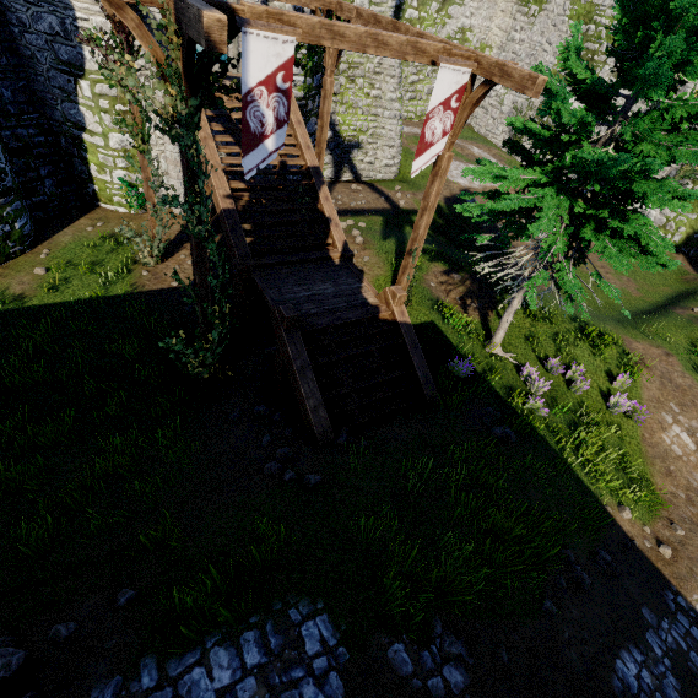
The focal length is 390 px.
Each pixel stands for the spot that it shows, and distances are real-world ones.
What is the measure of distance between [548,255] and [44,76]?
16.8m

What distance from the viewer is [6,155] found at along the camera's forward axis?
12.8 m

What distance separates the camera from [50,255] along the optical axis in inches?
523

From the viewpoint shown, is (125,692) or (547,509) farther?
(547,509)

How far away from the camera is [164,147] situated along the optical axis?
14911mm

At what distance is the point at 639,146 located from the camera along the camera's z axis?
8.07m

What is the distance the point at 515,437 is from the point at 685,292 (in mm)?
17419

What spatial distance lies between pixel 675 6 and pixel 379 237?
33.7ft

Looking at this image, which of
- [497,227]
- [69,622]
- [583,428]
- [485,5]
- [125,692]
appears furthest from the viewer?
[485,5]

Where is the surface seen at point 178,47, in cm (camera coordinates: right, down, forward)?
(-236, -419, 565)

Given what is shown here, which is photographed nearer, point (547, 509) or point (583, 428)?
point (547, 509)

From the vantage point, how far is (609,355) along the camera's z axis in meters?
13.3

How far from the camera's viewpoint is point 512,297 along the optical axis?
11.9 meters

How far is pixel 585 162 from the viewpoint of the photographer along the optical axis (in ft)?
27.5

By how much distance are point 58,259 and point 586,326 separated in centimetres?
1813

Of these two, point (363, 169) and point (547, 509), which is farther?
point (363, 169)

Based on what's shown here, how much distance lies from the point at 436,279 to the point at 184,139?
10.3m

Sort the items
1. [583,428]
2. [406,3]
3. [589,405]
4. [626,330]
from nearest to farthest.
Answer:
[583,428]
[589,405]
[626,330]
[406,3]

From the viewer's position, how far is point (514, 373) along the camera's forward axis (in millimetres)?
12020

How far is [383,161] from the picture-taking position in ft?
72.5

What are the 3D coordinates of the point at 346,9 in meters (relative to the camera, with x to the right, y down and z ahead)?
(-0.04, -9.49, 11.26)

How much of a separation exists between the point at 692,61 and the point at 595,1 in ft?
85.1

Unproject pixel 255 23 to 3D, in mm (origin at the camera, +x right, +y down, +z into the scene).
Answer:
(-1297, -4561, 5688)
